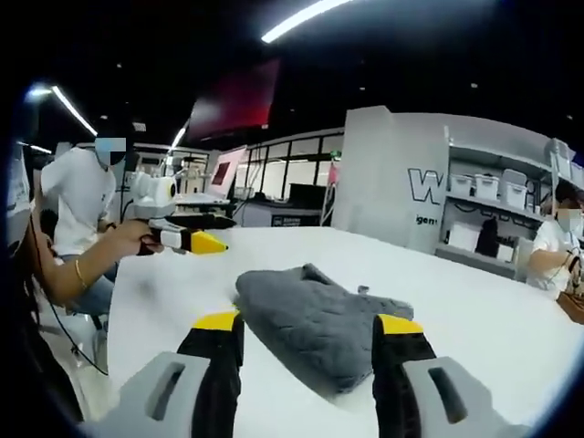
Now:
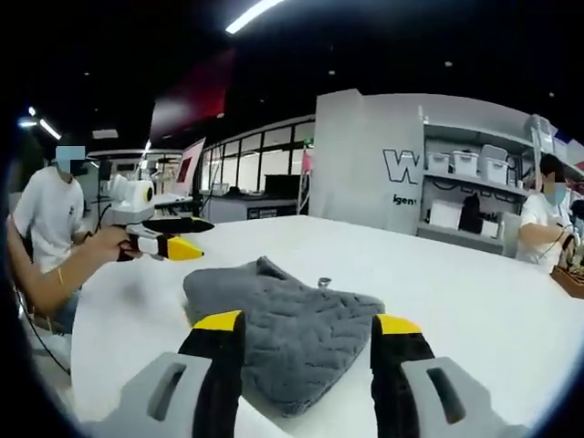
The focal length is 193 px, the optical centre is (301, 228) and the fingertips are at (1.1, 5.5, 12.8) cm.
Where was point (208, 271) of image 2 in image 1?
[261, 272]
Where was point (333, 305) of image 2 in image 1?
[374, 307]
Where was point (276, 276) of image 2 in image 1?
[321, 281]
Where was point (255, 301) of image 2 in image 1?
[307, 300]
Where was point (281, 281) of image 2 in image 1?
[326, 286]
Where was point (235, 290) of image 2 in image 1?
[287, 290]
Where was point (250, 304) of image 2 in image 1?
[302, 302]
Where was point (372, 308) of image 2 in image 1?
[406, 311]
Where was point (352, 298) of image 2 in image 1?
[389, 303]
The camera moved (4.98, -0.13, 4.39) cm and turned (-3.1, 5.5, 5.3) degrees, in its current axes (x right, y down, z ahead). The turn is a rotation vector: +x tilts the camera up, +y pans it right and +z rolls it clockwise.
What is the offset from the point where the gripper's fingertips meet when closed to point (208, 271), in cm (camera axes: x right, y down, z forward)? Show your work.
Same point in image 1: (261, 272)
Lens distortion: too large to triangulate
Depth ≈ 27.2 cm
Right of the camera ≈ -14.6 cm
Down from the camera ≈ 6.8 cm
Offset = (right, down, depth) − fingertips = (-14.6, 6.8, 27.2) − (1.1, 5.5, 12.8) = (-15.7, 1.3, 14.4) cm
Would closing now pinch that exact spot? no
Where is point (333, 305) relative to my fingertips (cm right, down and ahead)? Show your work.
Same point in image 1: (374, 307)
Lens distortion: too large to triangulate
Depth ≈ 21.4 cm
Right of the camera ≈ 3.8 cm
Down from the camera ≈ 9.2 cm
Offset = (right, down, depth) − fingertips = (3.8, 9.2, 21.4) − (1.1, 5.5, 12.8) = (2.7, 3.7, 8.6) cm
Would closing now pinch that exact spot? no
